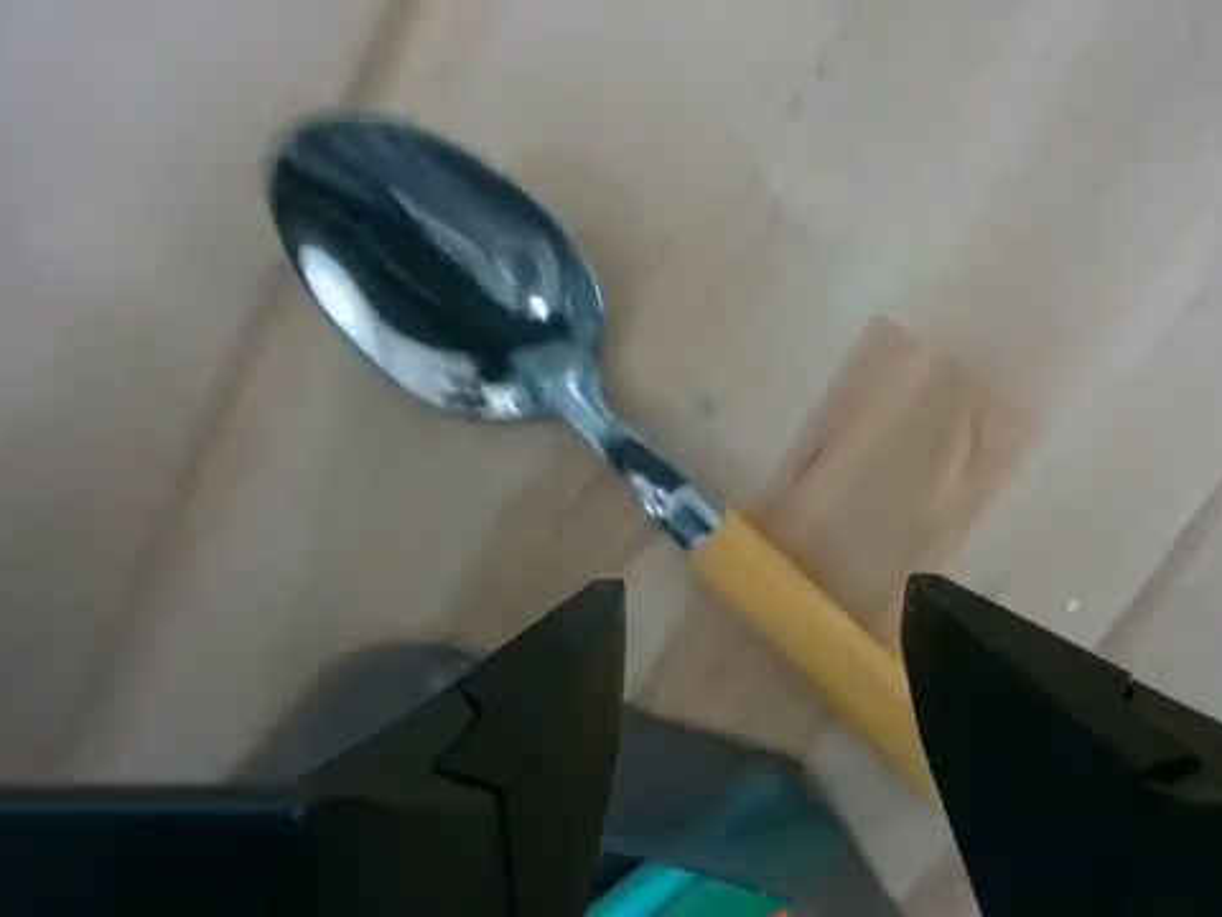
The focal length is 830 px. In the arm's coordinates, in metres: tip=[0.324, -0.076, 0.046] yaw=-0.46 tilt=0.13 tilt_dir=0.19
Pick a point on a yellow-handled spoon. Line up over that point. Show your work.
Yellow-handled spoon: pixel (798, 615)
Going straight down, the gripper lands at: (713, 483)
Error right in the image ~ 0.016 m
Error up in the image ~ -0.026 m
Image right, in the arm's axes = (cos(yaw), sin(yaw)) = (cos(-0.46), sin(-0.46)) = (0.896, -0.444)
Image up, in the arm's axes = (-sin(yaw), cos(yaw)) = (0.444, 0.896)
Move = error right * image right + error up * image up = 0.016 * (0.896, -0.444) + (-0.026) * (0.444, 0.896) = (0.003, -0.030) m
New position = tip + move = (0.324, -0.076) + (0.003, -0.030) = (0.327, -0.106) m
Distance to move = sqrt(0.003**2 + (-0.030)**2) = 0.030 m
Lined up already (within 0.02 m)? 0.030 >= 0.02, so no
